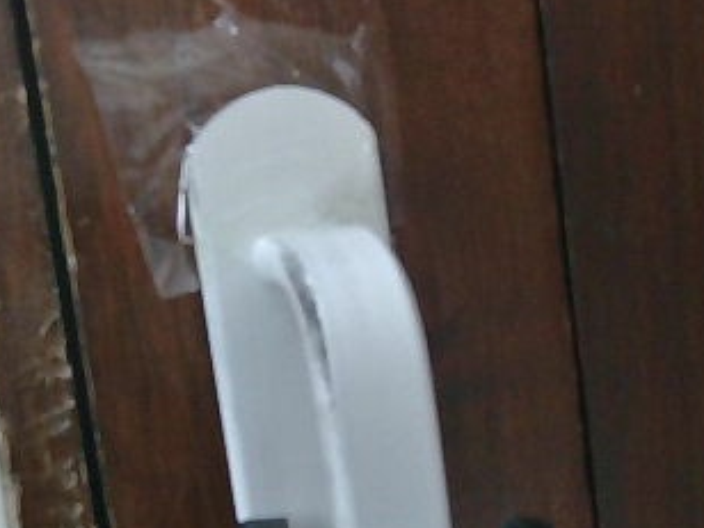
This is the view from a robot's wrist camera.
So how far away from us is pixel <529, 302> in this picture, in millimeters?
About 179 mm from the camera.
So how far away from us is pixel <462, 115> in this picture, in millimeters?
About 174 mm from the camera.
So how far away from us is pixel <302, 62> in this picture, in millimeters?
About 166 mm from the camera.
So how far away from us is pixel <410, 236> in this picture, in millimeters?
About 172 mm from the camera.
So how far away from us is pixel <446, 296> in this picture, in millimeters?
About 174 mm from the camera.
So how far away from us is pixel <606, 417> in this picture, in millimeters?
About 184 mm from the camera.
